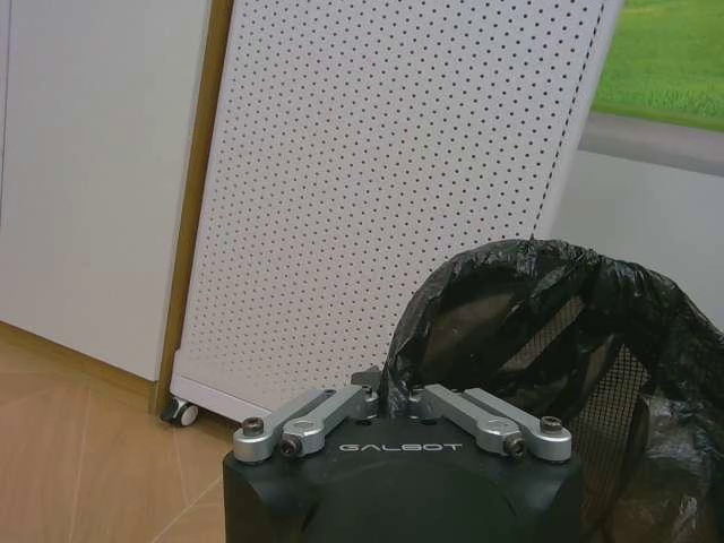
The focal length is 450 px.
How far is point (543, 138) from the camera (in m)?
0.584
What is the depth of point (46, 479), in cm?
64.3
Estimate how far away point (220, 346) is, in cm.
78.0
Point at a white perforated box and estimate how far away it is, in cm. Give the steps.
Pixel: (393, 136)
Opposite edges: (208, 172), (548, 228)
Apparent size = √((548 - 208)² + (228 - 172)²) = 345 px
True size ≈ 53.6 cm
Depth = focal length · true size / apparent size = 450 · 53.6 / 345 = 69.9 cm
